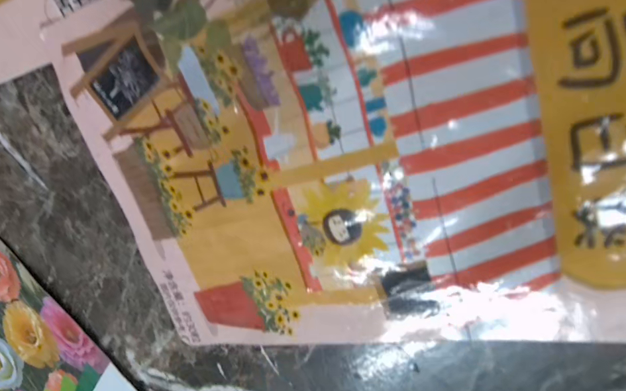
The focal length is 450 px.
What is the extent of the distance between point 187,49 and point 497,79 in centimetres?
7.6

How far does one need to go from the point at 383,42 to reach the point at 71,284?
163mm

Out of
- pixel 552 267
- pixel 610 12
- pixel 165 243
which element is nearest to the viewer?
pixel 610 12

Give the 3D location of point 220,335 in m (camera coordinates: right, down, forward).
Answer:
(-0.035, 0.049, 0.162)

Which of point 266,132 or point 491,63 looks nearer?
point 491,63

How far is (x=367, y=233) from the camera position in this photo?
0.403 ft

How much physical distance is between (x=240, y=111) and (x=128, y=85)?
0.04 m

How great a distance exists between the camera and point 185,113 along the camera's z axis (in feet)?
0.42

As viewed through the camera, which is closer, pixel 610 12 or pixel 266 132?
pixel 610 12

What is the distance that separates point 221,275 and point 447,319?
0.07 metres

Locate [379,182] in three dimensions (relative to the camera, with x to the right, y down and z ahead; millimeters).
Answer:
(17, -3, 116)

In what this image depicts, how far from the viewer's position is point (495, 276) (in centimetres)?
11.6

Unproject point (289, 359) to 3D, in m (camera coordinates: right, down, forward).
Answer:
(-0.009, 0.055, 0.155)

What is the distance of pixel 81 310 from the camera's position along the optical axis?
0.19 metres

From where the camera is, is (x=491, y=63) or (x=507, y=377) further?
(x=507, y=377)

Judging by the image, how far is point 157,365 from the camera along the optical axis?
0.19m

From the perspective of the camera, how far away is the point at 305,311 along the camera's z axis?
0.14 m

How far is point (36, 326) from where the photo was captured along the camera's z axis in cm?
21.2

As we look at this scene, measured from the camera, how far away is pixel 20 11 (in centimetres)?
13.7

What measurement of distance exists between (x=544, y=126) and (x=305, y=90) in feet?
0.18

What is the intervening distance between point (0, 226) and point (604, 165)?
22.3 cm

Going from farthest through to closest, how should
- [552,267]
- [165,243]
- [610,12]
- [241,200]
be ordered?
[165,243], [241,200], [552,267], [610,12]

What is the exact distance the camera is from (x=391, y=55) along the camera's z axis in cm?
10.3
